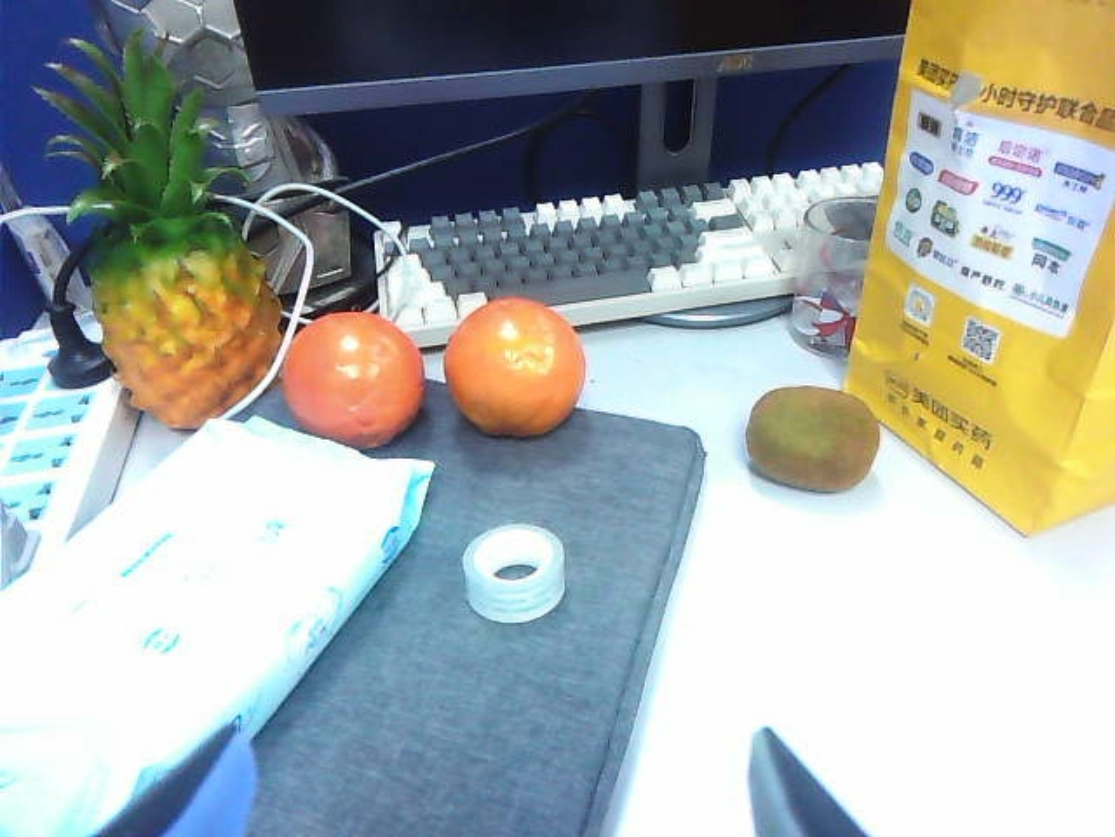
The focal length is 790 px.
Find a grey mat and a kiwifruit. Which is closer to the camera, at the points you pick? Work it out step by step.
Grey mat: at (473, 700), depth ≈ 32.6 cm
Kiwifruit: at (814, 438), depth ≈ 42.7 cm
Compare the depths: 32.6 < 42.7
Answer: grey mat
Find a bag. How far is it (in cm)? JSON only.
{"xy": [1011, 262], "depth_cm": 37.3}
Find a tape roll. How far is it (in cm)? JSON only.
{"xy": [514, 572], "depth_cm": 37.5}
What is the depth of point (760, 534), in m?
0.43
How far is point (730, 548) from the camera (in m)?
0.42
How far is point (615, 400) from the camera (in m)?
0.53
